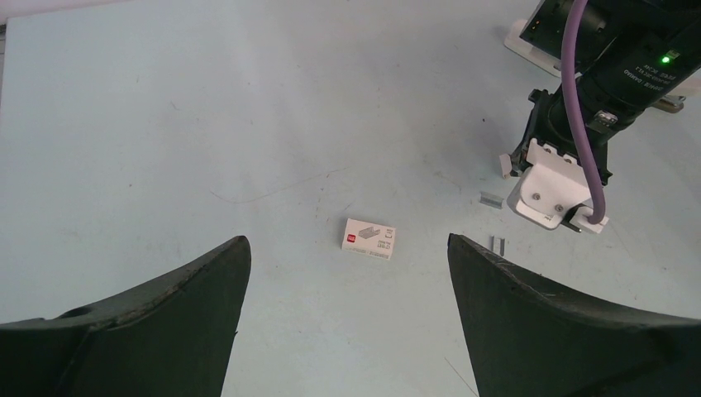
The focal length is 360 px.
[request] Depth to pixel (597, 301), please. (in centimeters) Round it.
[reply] 8 cm
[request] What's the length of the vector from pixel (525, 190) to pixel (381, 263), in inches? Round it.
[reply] 7 in
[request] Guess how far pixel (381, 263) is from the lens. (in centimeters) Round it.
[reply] 39 cm
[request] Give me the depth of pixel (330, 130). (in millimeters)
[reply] 463 mm
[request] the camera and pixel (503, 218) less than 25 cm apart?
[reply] No
